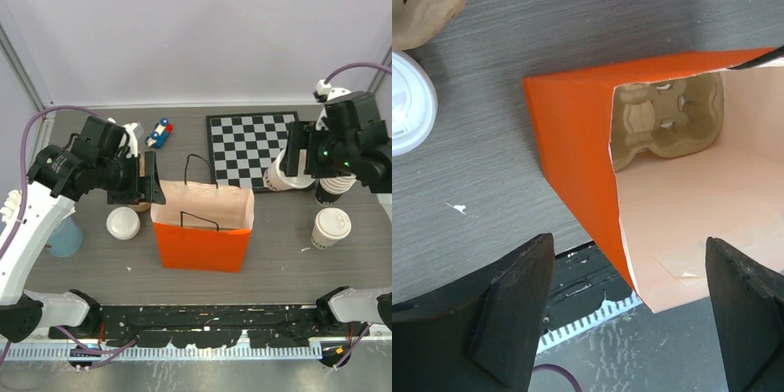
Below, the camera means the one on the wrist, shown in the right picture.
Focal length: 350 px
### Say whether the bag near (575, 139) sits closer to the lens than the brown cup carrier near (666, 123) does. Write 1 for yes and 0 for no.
1

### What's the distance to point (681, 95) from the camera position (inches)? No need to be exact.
roughly 17 in

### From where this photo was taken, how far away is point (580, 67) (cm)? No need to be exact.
roughly 39 cm

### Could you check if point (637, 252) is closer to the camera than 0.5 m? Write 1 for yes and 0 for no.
1

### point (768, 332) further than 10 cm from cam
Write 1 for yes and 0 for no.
0

